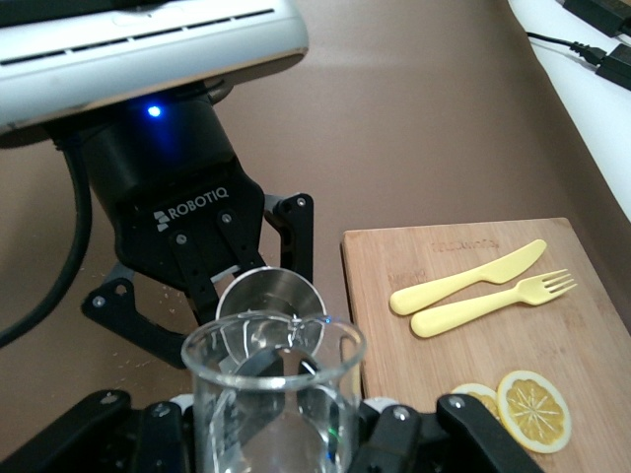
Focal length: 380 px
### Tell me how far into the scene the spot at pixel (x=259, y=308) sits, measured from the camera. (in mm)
194 mm.

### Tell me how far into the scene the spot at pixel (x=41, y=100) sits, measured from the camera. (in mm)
111 mm.

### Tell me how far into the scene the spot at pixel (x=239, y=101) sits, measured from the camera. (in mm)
492 mm.

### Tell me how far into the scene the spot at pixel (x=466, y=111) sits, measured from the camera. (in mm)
503 mm.

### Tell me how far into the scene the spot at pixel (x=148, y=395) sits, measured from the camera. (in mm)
308 mm.

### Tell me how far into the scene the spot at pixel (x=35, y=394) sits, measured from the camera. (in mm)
304 mm.

